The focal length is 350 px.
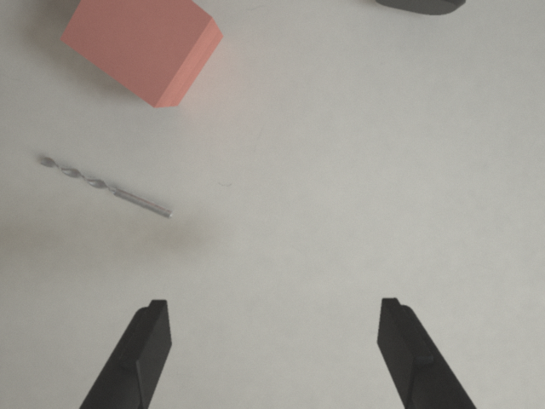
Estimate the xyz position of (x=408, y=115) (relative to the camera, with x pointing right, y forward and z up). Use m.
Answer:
(0.066, 0.169, 0.044)

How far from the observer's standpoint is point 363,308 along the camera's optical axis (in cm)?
20.0

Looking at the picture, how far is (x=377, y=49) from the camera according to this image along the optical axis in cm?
16.0

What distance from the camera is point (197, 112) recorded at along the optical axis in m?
0.165

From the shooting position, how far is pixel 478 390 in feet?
0.725

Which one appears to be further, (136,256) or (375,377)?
(375,377)

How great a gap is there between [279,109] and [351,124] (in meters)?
0.036

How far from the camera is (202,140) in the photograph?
169 millimetres

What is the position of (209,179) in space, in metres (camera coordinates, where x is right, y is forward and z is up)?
(-0.032, 0.175, 0.013)

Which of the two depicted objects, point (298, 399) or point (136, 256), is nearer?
point (136, 256)

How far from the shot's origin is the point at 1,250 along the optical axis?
0.182 meters

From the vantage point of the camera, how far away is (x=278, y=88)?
16.3cm

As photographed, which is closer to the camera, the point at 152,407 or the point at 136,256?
the point at 136,256

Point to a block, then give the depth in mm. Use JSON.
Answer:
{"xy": [146, 43], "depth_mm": 122}

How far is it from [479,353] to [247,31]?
0.740 ft

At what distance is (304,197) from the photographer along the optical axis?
0.180 metres

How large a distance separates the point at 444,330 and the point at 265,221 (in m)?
0.127

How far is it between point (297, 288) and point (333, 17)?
0.138 metres
